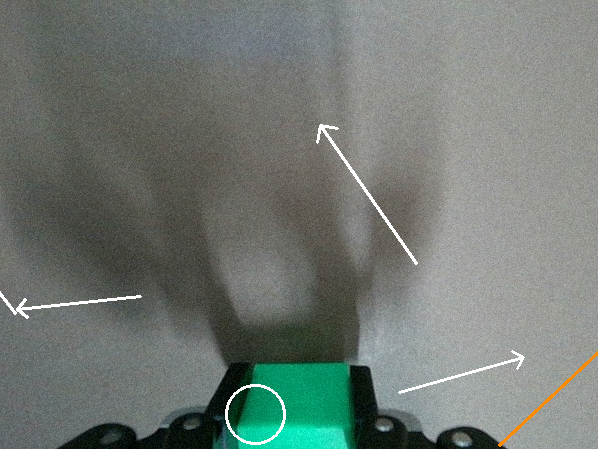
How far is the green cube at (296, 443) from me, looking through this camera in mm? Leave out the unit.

122

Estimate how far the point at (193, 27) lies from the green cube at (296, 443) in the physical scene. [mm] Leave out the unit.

122

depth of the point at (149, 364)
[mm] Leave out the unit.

169

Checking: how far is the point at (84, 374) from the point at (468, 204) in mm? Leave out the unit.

156

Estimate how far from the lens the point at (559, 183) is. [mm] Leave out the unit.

143

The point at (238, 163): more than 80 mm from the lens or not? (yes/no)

yes

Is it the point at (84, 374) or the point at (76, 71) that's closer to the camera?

point at (76, 71)

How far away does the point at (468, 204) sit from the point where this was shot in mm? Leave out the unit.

146

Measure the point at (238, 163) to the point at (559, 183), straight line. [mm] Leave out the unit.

107

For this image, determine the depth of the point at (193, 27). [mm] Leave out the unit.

130

